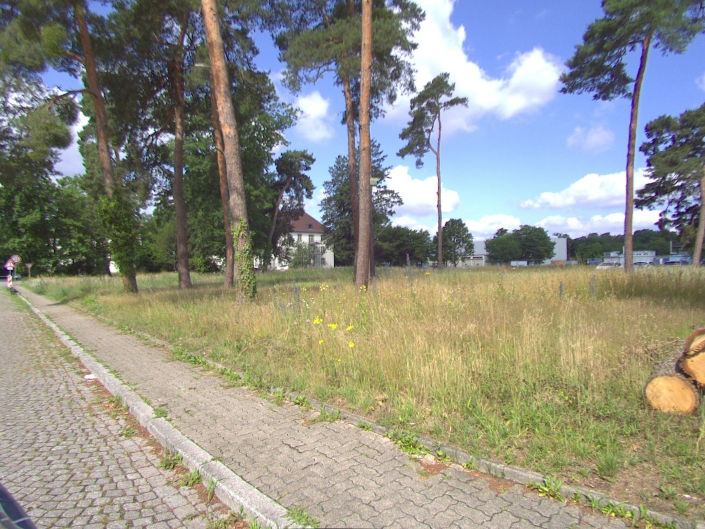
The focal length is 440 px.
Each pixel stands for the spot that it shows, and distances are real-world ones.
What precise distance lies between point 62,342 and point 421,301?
26.0 feet

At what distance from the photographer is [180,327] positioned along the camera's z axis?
9123 mm

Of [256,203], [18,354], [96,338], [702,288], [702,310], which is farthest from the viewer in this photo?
[256,203]

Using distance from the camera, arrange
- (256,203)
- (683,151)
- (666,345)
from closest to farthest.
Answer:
(666,345) < (683,151) < (256,203)

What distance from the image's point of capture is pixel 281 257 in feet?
212

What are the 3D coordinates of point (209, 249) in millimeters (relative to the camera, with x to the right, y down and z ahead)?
(-20921, -2149, 63392)

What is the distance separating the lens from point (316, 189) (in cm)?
6858

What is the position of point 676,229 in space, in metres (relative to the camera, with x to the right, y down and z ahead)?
(26.99, -2.84, 37.90)

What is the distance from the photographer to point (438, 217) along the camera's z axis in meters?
49.9

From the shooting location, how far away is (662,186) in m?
35.9

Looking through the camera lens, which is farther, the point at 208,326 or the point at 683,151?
the point at 683,151

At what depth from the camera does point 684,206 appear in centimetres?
3713

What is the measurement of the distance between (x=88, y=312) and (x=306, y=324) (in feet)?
38.5

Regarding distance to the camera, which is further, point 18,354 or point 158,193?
point 158,193

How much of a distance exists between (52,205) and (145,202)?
43565mm

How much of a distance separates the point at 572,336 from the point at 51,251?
2698 inches

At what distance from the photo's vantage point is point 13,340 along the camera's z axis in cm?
963

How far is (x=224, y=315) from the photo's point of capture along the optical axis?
33.0 ft

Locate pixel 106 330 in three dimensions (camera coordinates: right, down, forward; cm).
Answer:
(-606, 159, 1057)

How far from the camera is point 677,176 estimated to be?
33212mm

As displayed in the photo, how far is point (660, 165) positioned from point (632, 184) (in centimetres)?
844

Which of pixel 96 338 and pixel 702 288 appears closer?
pixel 96 338

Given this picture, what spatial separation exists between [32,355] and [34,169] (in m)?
15.8
